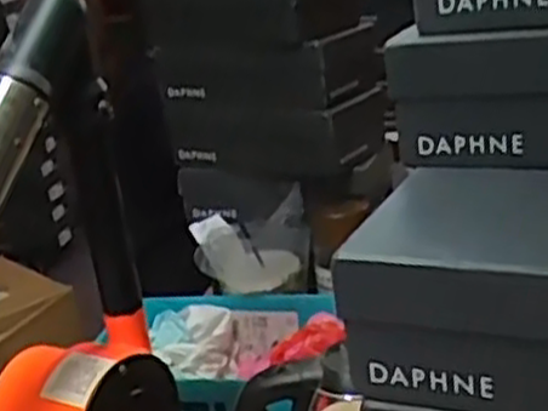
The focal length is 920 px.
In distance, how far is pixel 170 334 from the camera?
1.200m

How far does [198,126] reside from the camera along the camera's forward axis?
133.3 cm

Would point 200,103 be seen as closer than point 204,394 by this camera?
No

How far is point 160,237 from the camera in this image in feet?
5.510

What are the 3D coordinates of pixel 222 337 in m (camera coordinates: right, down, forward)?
(-0.069, 0.176, 1.222)

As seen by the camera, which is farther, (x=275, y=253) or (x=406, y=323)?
(x=275, y=253)

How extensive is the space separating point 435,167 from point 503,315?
0.182 metres

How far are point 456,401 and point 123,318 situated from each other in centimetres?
34.9

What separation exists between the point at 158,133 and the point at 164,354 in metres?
0.396

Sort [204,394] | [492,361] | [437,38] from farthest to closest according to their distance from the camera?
[204,394] → [437,38] → [492,361]

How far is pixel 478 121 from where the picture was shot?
61.5cm

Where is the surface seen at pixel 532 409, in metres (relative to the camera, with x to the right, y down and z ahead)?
(0.141, 0.111, 0.501)

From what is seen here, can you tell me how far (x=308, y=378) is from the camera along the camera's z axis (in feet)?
2.898

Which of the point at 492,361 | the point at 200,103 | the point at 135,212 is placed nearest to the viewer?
the point at 492,361

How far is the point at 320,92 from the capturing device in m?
1.212

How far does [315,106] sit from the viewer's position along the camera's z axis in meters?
1.224

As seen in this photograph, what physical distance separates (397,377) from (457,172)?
0.166 metres

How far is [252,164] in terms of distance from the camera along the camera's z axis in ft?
4.303

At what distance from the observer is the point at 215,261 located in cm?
128.5

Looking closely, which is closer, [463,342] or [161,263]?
[463,342]

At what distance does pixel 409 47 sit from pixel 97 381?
36.2cm

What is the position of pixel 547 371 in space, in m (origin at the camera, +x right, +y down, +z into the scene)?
(0.144, 0.087, 0.485)

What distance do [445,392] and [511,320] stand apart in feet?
0.218
